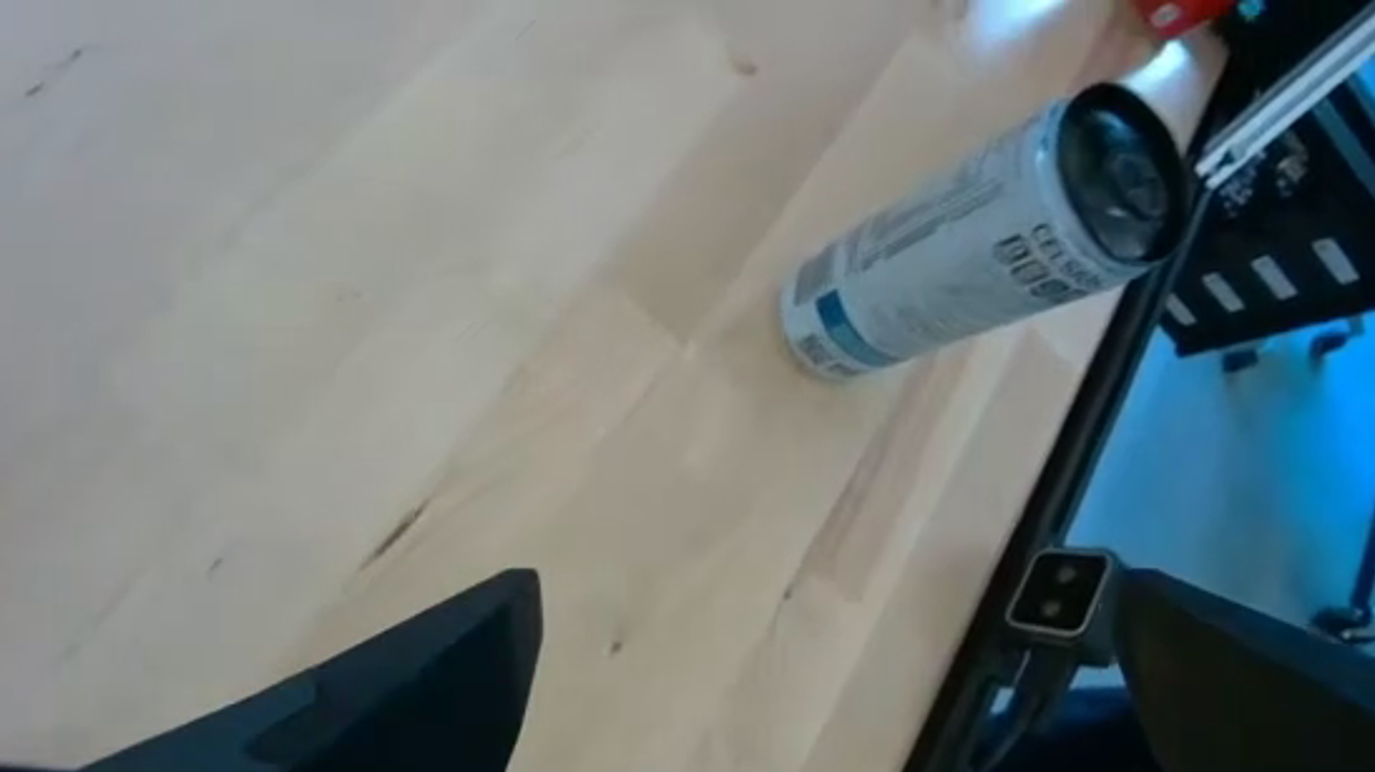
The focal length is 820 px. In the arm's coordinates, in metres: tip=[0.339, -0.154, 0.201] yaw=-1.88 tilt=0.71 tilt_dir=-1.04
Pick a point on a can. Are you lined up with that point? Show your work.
Can: pixel (1046, 222)
Where the gripper would land if lowered vertically: (484, 597)
Offset right in the image ≈ 0.115 m
Offset up in the image ≈ 0.103 m
Image right, in the arm's axes = (cos(yaw), sin(yaw)) = (cos(-1.88), sin(-1.88)) = (-0.304, -0.953)
Image up, in the arm's axes = (-sin(yaw), cos(yaw)) = (0.953, -0.304)
Move = offset right × image right + offset up × image up = 0.115 × (-0.304, -0.953) + 0.103 × (0.953, -0.304) = (0.063, -0.141) m
Goal = tip + move = (0.339, -0.154) + (0.063, -0.141) = (0.402, -0.295) m
Distance to move = √(0.063² + (-0.141)²) = 0.154 m
Lined up (within 0.02 m)? 0.154 ≥ 0.02, so no
